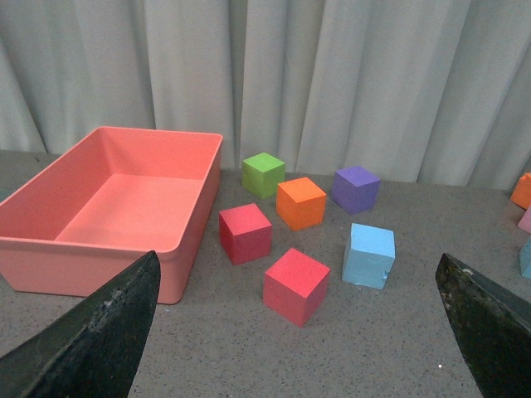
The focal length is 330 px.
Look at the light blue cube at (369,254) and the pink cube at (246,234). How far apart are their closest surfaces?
105mm
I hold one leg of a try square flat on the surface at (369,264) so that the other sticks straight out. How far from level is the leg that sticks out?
1°
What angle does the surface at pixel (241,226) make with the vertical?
89°
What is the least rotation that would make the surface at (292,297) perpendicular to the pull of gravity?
87°
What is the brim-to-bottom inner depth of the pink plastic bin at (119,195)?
98mm
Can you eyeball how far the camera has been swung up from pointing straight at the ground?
57°
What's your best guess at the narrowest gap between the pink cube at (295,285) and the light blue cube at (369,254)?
49mm
